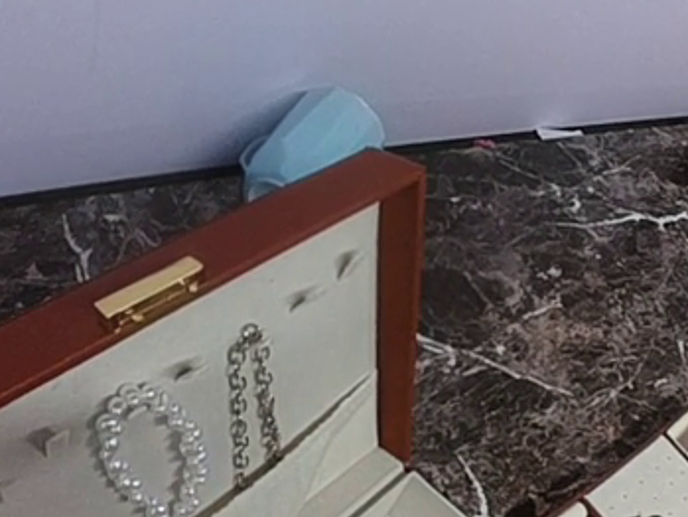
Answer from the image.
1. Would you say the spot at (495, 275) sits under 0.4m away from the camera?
No
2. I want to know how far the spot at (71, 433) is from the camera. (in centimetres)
19.3cm
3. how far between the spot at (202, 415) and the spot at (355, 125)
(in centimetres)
32.8cm
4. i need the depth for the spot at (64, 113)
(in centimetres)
48.5cm
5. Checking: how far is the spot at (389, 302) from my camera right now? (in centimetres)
29.1cm
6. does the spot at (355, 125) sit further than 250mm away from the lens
Yes
